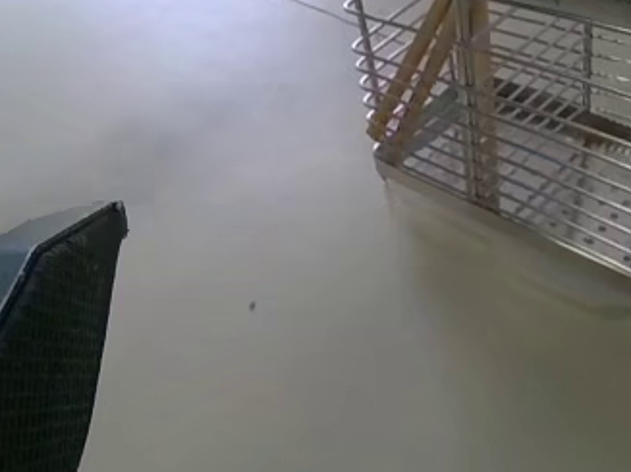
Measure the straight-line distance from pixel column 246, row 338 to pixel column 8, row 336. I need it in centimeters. 27.8 centimeters
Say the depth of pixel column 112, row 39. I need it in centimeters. 57.6 centimeters
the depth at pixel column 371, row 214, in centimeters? 38.3 centimeters
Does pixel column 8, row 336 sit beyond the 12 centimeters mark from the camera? no
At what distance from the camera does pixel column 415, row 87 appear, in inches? 13.9 inches
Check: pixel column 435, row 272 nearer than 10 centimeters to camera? no
